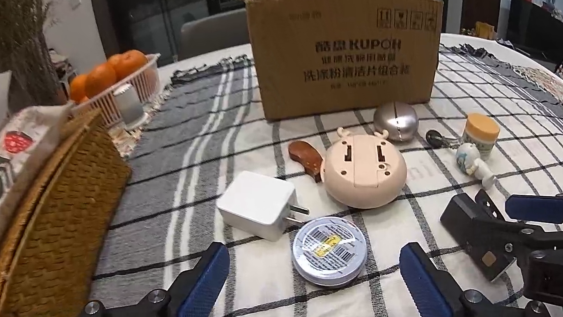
If you cropped inward from the left edge of this photo, which would be cut off first, the white charger at (257, 205) or the beige deer-shaped gadget at (364, 170)?
the white charger
If your backpack had only a little room left, which would be harder to squeeze in: the round tin at (328, 257) or the cardboard box at (343, 53)?
the cardboard box
